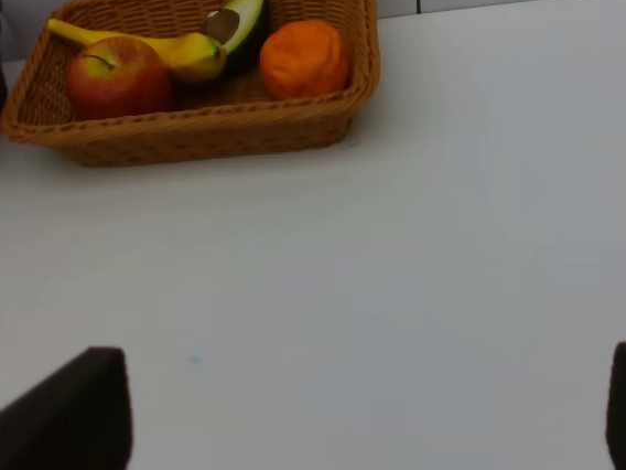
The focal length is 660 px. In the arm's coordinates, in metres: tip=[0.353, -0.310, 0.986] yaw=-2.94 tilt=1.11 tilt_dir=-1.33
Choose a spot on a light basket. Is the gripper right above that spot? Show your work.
Light basket: at (200, 134)
Spot straight below the gripper: below the picture
Offset right in the picture: about -0.137 m
Offset up in the picture: about 0.322 m
Picture right, in the arm's axes = (cos(yaw), sin(yaw)) = (cos(-2.94), sin(-2.94)) = (-0.980, -0.200)
Picture up, in the arm's axes = (-sin(yaw), cos(yaw)) = (0.200, -0.980)
Move = offset right * picture right + offset up * picture up = -0.137 * (-0.980, -0.200) + 0.322 * (0.200, -0.980) = (0.199, -0.288) m
Goal = tip + move = (0.353, -0.310) + (0.199, -0.288) = (0.552, -0.598) m
Length of the move = sqrt(0.199^2 + (-0.288)^2) = 0.350 m
Lined up (within 0.02 m)? 0.350 >= 0.02, so no
